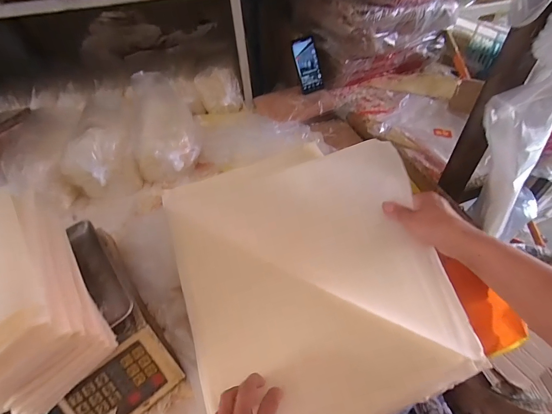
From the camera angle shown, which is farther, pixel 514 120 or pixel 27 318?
pixel 514 120

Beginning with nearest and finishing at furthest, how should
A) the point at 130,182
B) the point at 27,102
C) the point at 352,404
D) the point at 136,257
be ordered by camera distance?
the point at 352,404 < the point at 136,257 < the point at 130,182 < the point at 27,102

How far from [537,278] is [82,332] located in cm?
48.7

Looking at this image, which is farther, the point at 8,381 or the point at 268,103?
the point at 268,103

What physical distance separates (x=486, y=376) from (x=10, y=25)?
67.85 inches

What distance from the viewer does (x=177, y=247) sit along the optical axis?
0.48 m

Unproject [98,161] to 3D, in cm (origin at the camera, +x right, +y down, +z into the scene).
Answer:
(-39.8, -10.3, 65.0)

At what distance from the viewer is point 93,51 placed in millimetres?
1117

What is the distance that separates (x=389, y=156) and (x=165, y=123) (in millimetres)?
566

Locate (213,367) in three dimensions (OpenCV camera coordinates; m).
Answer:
(-0.085, 0.216, 0.391)

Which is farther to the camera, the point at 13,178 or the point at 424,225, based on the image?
the point at 13,178

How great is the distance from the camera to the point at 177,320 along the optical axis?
1.658ft

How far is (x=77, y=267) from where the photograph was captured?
16.77 inches

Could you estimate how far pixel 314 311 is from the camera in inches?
16.02

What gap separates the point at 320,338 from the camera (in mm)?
390

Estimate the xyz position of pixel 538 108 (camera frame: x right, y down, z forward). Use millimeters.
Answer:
(330, -124, 364)

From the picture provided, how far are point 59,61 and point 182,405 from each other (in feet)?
4.00

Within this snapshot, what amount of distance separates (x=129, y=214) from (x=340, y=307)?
20.71 inches

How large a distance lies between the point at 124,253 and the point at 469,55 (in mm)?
1269

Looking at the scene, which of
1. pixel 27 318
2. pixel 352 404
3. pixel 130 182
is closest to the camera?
pixel 27 318

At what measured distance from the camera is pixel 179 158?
2.194 feet

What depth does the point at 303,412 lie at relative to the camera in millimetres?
355

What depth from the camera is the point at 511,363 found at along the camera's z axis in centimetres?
73.9
